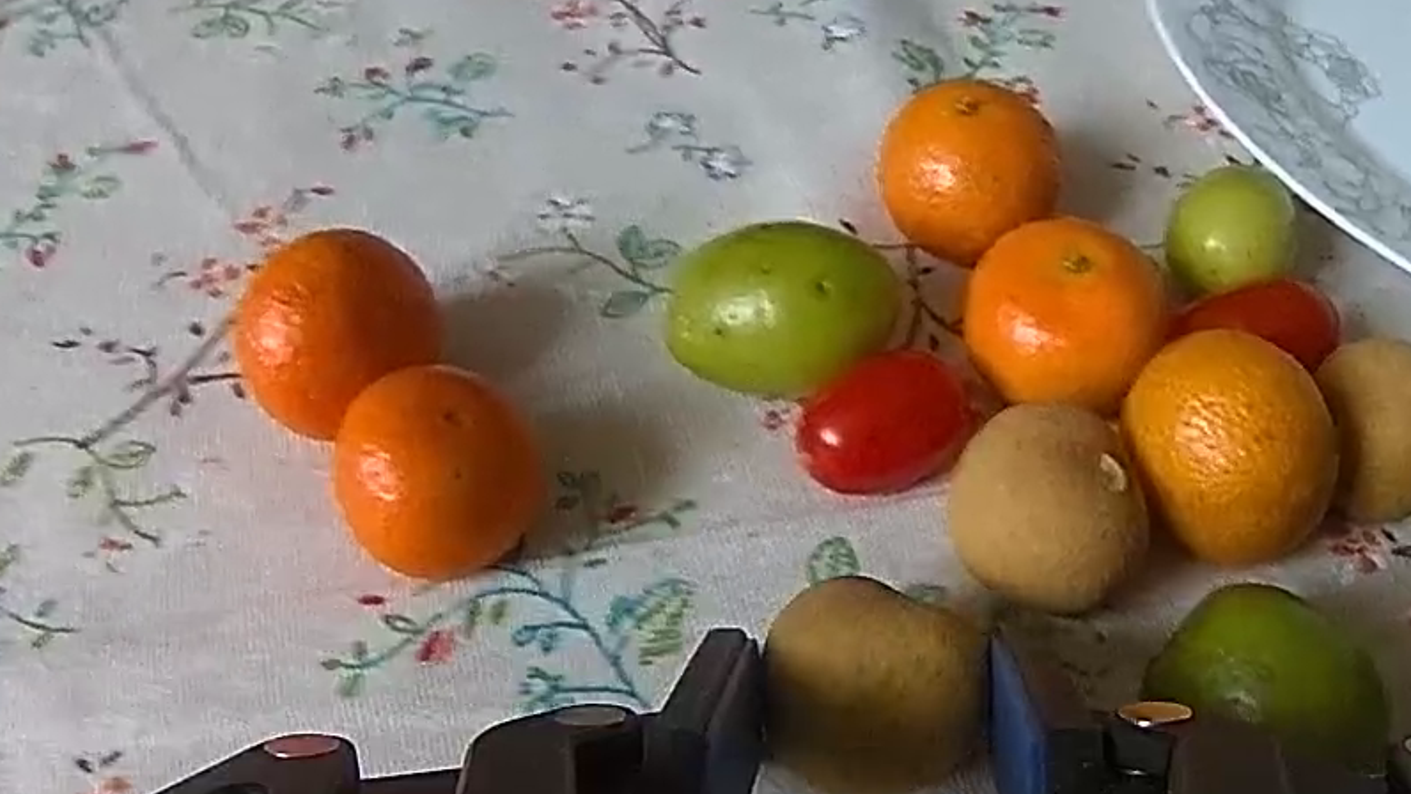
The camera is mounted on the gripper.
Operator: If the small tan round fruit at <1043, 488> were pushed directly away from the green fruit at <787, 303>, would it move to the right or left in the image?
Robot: right
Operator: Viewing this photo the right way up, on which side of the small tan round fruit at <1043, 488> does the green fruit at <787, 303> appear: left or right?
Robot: left
